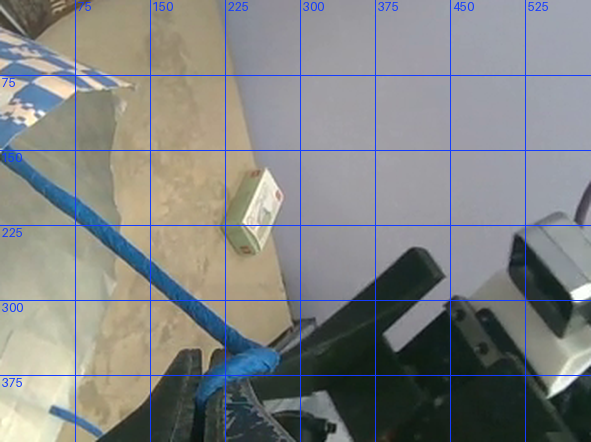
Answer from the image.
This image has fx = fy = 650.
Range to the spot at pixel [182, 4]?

Somewhere near 81.5 cm.

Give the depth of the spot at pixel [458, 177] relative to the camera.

It's 85.2 cm away.

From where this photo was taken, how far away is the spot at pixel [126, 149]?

Looks like 68.5 cm.

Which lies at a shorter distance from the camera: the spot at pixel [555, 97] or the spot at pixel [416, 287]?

Looks like the spot at pixel [416, 287].

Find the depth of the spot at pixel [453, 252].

Roughly 87.8 cm.

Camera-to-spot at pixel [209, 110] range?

I'd estimate 83.8 cm.

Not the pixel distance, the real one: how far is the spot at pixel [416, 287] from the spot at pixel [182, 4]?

Close to 61.8 cm.

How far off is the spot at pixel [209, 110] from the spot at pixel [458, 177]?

approx 33.0 cm

